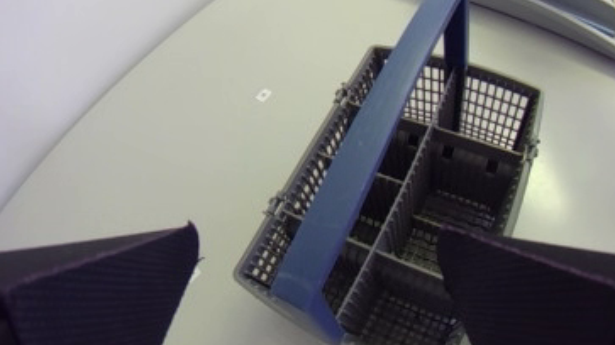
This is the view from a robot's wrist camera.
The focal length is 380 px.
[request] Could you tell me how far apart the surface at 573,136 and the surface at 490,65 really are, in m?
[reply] 0.134 m.
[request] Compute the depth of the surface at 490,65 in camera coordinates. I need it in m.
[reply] 0.409 m.
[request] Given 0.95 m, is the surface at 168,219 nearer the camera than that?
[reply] Yes.
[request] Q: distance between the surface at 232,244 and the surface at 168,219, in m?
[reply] 0.093 m.
